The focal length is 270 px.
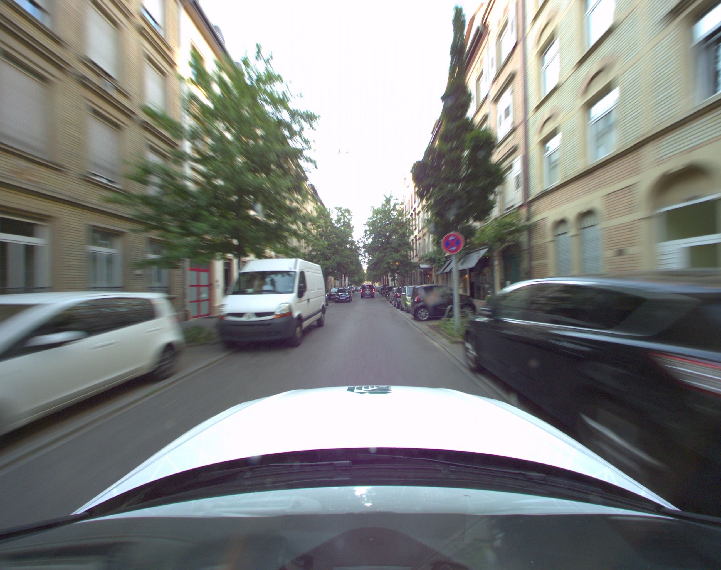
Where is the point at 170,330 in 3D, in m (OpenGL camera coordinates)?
(-3.50, -0.83, -4.84)

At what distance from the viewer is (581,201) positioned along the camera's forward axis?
27.2 feet

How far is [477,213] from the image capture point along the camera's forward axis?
303 inches

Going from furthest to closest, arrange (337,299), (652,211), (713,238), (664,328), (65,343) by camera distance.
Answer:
(337,299)
(652,211)
(713,238)
(65,343)
(664,328)

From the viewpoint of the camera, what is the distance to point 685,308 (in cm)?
168

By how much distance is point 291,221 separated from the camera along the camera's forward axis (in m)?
11.0

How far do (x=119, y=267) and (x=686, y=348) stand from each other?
42.5 ft

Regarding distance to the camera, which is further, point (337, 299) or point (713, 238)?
point (337, 299)

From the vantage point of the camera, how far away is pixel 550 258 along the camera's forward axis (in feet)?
32.0

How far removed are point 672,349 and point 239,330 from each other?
6.75 m

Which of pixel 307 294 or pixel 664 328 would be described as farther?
pixel 307 294

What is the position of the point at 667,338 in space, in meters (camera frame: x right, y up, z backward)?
(1.93, -0.34, -1.73)

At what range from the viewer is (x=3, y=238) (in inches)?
250

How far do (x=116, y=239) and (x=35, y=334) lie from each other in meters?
8.35

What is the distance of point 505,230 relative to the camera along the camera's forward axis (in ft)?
35.7

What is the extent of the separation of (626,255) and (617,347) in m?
6.99

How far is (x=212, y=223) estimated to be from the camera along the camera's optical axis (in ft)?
26.2

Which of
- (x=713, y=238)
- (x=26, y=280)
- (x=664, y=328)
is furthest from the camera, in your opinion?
(x=26, y=280)

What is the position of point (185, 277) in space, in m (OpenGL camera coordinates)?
(-8.15, 0.24, -12.22)

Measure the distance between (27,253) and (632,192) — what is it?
16481 mm

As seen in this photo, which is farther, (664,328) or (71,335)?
(71,335)

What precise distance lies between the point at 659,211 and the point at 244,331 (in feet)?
33.2

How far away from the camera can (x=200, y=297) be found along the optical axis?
1356 centimetres
